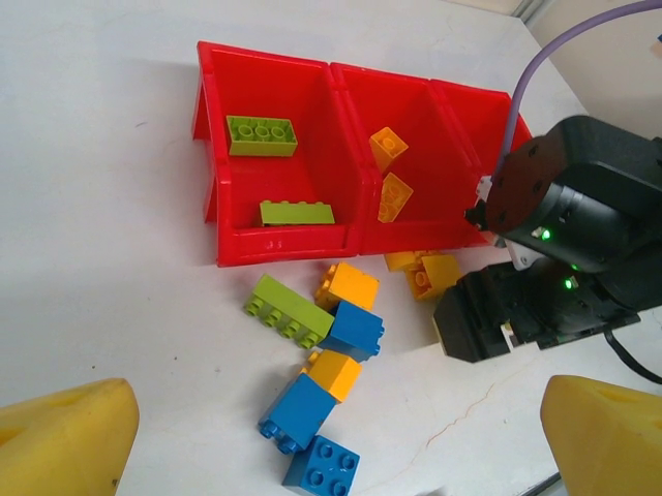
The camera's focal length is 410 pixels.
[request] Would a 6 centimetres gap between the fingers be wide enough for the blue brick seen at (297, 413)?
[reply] yep
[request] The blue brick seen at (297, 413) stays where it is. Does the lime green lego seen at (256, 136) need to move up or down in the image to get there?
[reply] down
